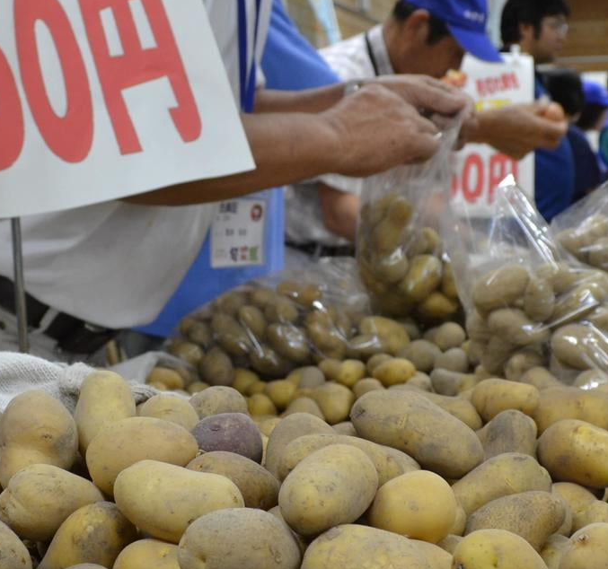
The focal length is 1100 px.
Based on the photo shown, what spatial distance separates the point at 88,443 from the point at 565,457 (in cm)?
39

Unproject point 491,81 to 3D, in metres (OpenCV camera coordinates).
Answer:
(0.75, -0.82, 4.50)

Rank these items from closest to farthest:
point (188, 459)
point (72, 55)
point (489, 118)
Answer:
point (188, 459) < point (72, 55) < point (489, 118)

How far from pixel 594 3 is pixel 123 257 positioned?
11.4m

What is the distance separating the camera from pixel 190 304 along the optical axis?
6.72 ft

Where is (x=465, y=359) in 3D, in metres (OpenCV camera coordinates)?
(0.23, 0.11, 1.59)

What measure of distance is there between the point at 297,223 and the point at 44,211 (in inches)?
57.1

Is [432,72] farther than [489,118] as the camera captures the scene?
Yes

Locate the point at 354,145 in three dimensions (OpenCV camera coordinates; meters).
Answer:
(0.08, -0.21, 1.69)

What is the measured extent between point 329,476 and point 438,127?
1.30 m

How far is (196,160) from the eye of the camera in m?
1.35

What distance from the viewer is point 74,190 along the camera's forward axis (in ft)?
4.14

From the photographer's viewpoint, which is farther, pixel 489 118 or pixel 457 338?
pixel 489 118

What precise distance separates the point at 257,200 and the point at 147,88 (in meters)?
0.71

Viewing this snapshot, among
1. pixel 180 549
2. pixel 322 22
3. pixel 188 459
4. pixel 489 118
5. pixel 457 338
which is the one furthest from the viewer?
pixel 322 22

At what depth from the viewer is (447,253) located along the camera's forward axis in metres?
1.72

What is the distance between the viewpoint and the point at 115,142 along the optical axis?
51.7 inches

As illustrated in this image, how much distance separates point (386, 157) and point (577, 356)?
1.60 feet

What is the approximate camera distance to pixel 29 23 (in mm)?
1290

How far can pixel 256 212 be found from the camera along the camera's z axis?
80.4 inches

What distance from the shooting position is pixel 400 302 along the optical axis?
5.84ft

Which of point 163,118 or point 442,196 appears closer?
point 163,118

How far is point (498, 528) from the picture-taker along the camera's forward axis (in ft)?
2.46
